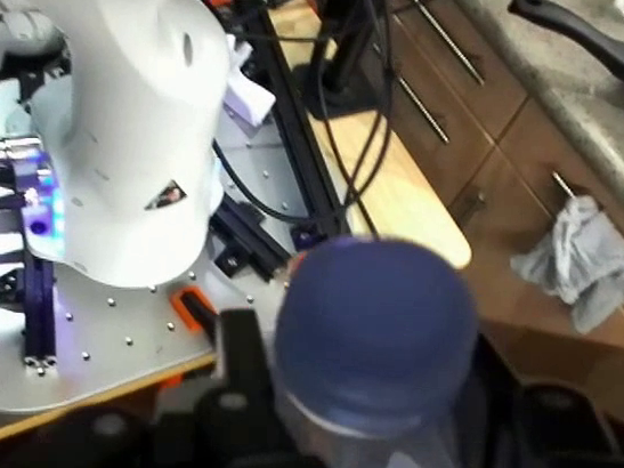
(1) Find the true width of the blue cap. Measure in centimetres. No need to be exact.
Solution: A gripper closing on the blue cap needs an opening of about 3 cm.
